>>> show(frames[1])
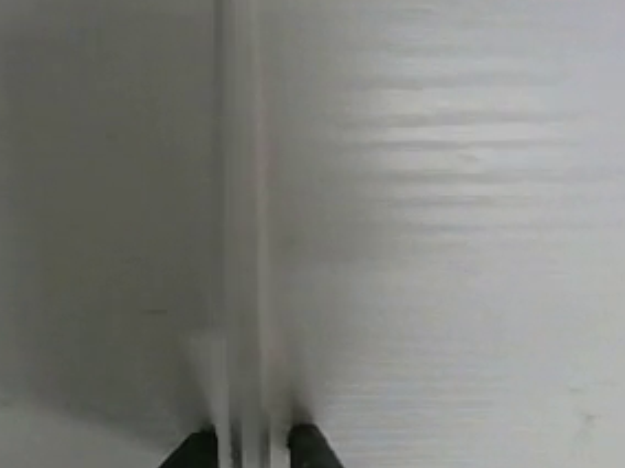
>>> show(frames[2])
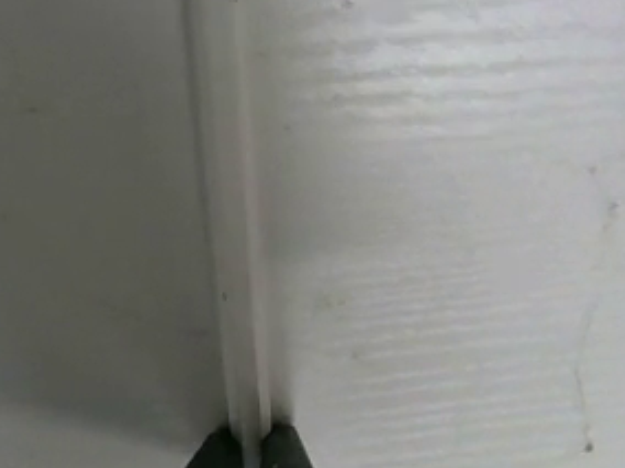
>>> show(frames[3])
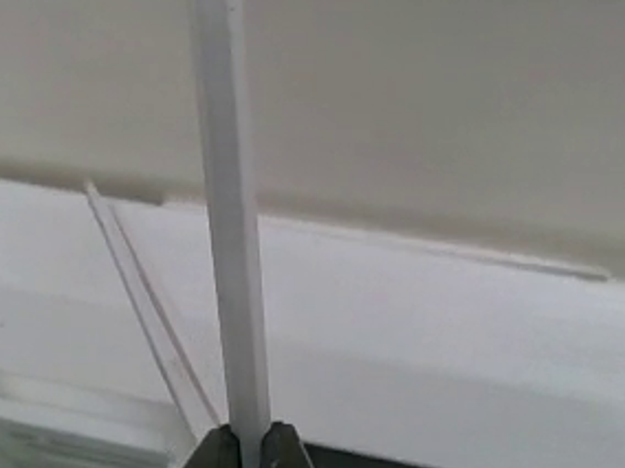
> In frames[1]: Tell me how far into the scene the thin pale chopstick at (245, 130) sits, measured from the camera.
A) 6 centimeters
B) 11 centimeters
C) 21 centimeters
B
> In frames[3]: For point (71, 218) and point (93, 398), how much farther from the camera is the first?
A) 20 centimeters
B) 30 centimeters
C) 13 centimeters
A
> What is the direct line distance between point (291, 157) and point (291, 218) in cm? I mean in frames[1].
1 centimeter
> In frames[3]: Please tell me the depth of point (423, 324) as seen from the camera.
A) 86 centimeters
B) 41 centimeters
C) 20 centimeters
B
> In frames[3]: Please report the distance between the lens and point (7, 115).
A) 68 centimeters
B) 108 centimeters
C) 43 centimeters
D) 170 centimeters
C
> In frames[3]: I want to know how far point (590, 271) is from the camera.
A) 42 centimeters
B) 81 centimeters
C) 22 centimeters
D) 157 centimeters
A
